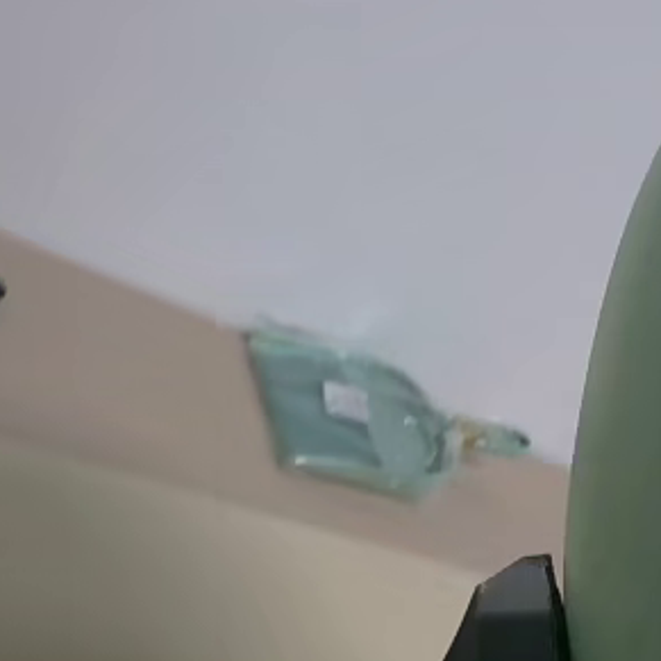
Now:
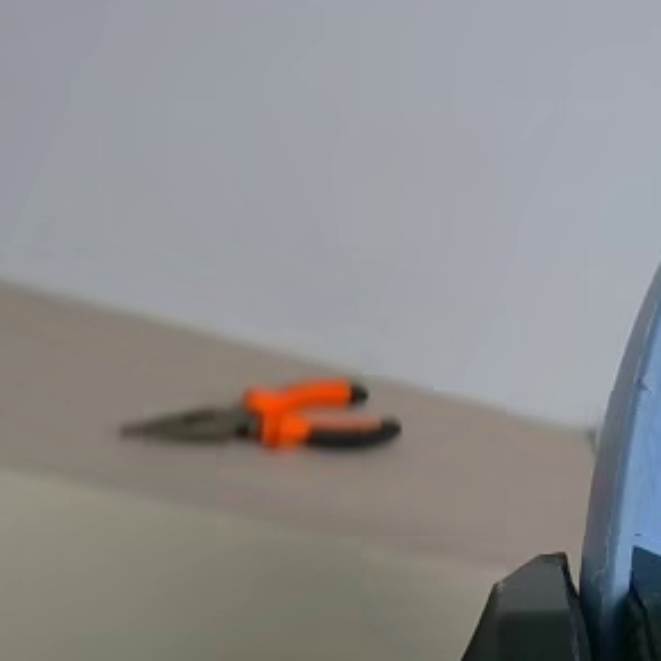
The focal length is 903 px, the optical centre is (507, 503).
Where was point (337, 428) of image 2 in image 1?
out of view
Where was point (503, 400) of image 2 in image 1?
[142, 279]
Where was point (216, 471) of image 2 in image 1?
out of view
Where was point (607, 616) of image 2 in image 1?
on the gripper
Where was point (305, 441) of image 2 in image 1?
out of view
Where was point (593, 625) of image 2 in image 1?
on the gripper
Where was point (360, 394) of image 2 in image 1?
out of view
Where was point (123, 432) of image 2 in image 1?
out of view
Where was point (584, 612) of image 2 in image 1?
on the gripper
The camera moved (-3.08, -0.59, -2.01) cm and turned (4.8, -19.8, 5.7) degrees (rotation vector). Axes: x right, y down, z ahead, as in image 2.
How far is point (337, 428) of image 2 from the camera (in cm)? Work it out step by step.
Same point in image 1: out of view, so can't triangulate
Estimated depth ≈ 51.3 cm
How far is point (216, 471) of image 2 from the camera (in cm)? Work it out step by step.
Same point in image 1: out of view, so can't triangulate
Estimated depth ≈ 44.7 cm
